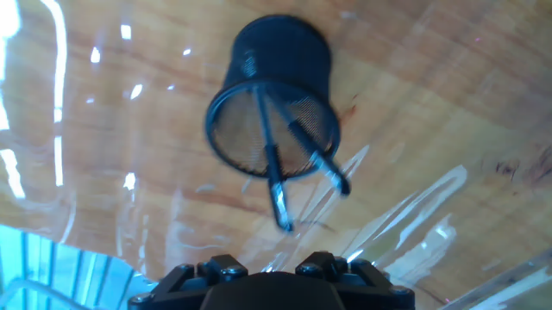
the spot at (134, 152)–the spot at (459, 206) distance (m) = 0.36
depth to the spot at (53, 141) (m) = 0.41
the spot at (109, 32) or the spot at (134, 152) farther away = spot at (134, 152)
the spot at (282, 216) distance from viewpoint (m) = 0.27
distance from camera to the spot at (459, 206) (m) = 0.43
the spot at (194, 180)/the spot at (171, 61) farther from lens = spot at (194, 180)
